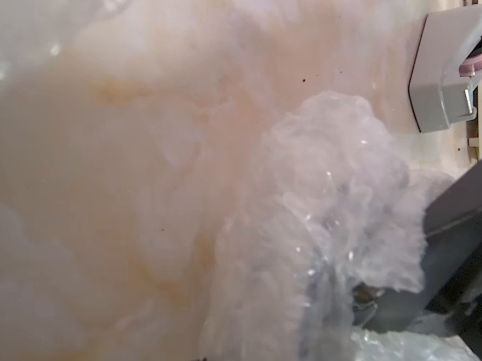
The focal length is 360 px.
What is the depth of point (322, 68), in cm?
19.4
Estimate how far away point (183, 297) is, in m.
0.123
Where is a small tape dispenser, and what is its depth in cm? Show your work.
Location: (446, 73)
Opposite edges: (440, 130), (472, 5)
Apparent size = sqrt((472 - 440)**2 + (130 - 5)**2) = 129 px
Physical size ~ 11.5 cm
Distance = focal length * physical size / apparent size = 360 * 11.5 / 129 = 32.1 cm
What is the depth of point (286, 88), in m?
0.167
